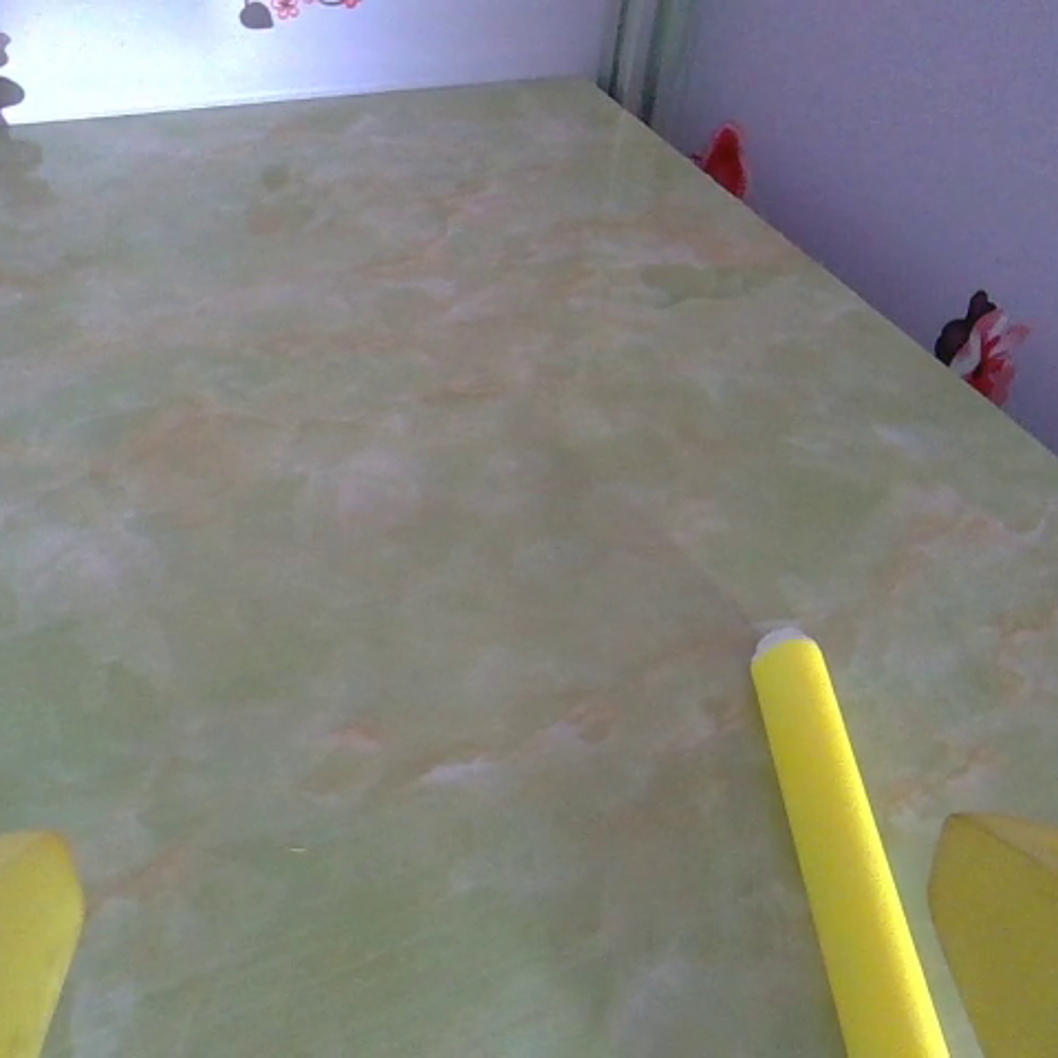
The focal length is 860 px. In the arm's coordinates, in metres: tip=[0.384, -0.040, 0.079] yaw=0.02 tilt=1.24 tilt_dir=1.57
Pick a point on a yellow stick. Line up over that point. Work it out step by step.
Yellow stick: pixel (847, 860)
Where the gripper would land: (485, 1051)
Gap right in the image ≈ 0.066 m
Gap up in the image ≈ 0.028 m
Image right, in the arm's axes = (cos(yaw), sin(yaw)) = (cos(0.02), sin(0.02)) = (1.000, 0.020)
Image up, in the arm's axes = (-sin(yaw), cos(yaw)) = (-0.020, 1.000)
Move = gap right · image right + gap up · image up = 0.066 · (1.000, 0.020) + 0.028 · (-0.020, 1.000) = (0.065, 0.029) m
Target = tip + move = (0.384, -0.040) + (0.065, 0.029) = (0.449, -0.011) m
Distance to move = √(0.065² + 0.029²) = 0.071 m
Already lined up (within 0.02 m)? 0.071 ≥ 0.02, so no
